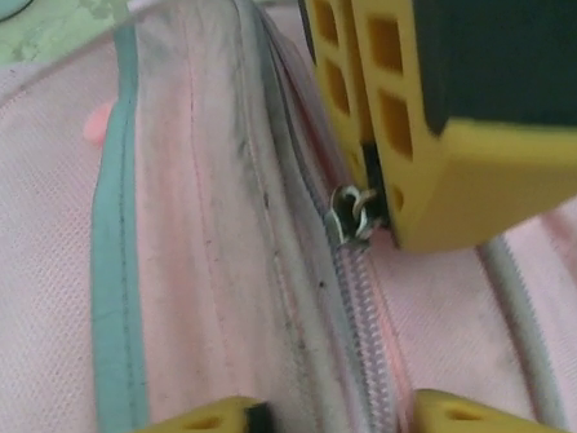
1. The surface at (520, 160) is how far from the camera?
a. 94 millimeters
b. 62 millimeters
b.
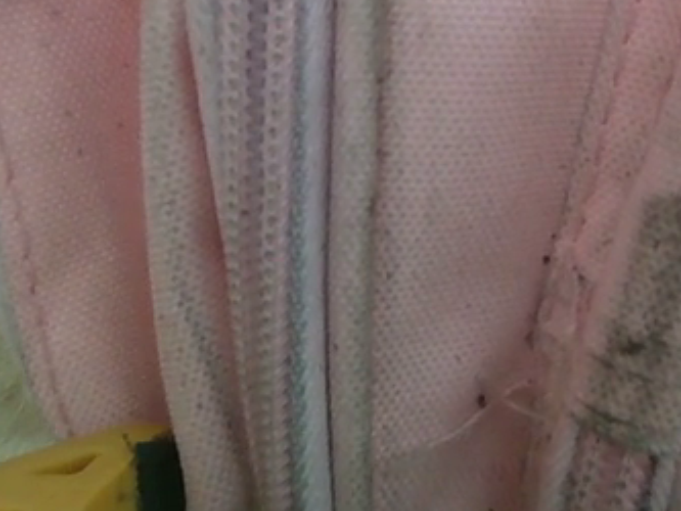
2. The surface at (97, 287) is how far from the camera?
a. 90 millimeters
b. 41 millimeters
a.
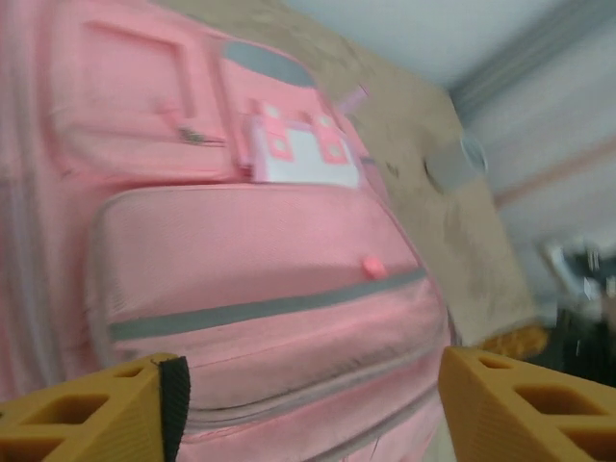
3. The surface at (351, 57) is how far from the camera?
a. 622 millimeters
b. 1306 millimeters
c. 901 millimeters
a.
